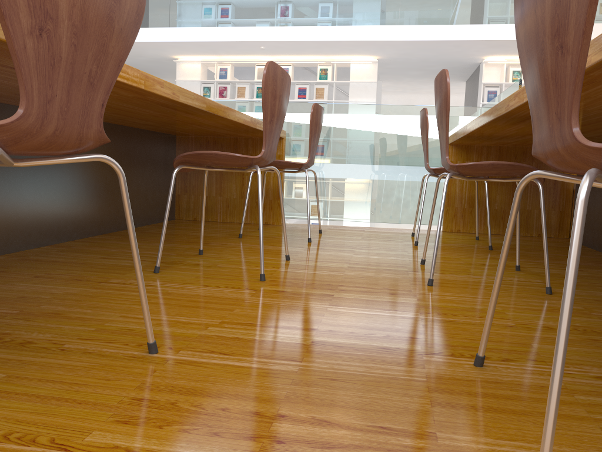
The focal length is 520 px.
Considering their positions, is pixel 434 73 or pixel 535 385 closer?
pixel 535 385

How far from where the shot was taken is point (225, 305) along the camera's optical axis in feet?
4.41

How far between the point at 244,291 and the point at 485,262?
1.17 metres

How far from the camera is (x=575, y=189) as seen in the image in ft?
10.0

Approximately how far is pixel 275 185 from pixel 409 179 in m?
0.87

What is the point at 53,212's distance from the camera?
2219 millimetres

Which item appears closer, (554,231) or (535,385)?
(535,385)

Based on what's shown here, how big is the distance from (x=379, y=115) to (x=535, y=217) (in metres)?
1.17

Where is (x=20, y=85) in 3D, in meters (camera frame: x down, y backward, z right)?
(-0.17, -0.65, -0.35)

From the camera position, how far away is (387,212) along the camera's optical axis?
11.3 ft

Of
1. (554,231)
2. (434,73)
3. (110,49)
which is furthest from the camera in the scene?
(434,73)

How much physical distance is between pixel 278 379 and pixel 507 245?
1.50 feet

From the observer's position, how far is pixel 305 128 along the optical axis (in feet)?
11.2

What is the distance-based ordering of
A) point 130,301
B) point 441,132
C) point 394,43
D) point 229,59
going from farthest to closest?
point 229,59 > point 394,43 > point 441,132 > point 130,301

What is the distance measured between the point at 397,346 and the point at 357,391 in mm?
253

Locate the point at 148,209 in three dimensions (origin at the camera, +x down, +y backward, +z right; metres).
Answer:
(-0.10, -3.09, -0.91)

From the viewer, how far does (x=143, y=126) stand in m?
2.79

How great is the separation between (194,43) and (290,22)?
5.29 ft

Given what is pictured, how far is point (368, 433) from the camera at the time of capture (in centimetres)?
71

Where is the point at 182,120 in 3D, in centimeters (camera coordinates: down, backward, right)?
(-47, -235, -53)

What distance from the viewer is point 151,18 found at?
845 cm

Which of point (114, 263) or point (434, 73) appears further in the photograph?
point (434, 73)

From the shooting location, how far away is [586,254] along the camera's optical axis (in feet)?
8.35
